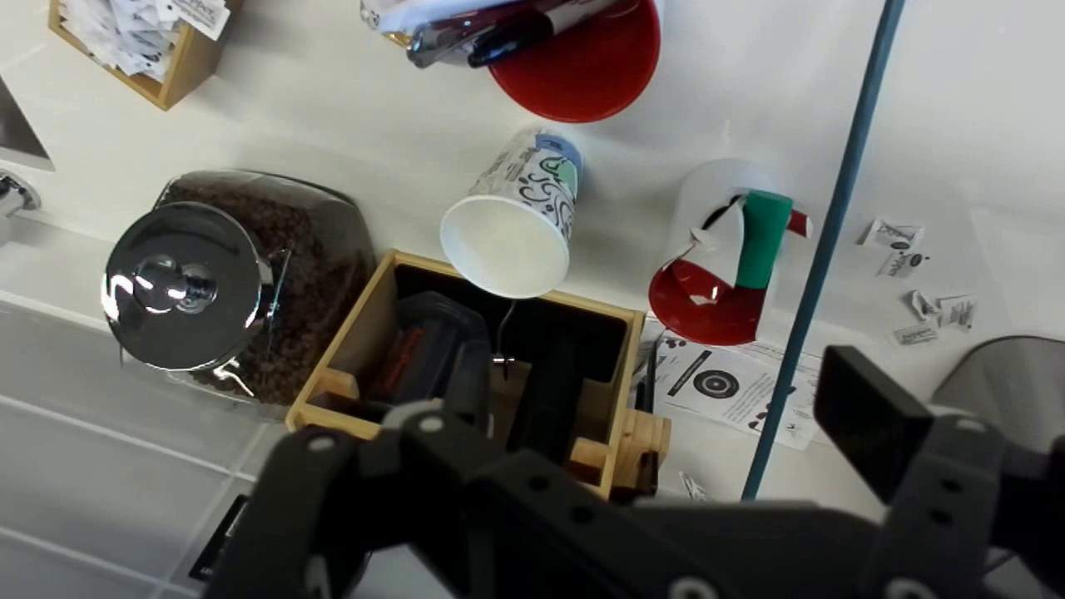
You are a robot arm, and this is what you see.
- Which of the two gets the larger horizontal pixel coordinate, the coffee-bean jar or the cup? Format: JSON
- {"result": "the cup"}
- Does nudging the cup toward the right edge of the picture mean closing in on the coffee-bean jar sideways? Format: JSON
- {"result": "no"}
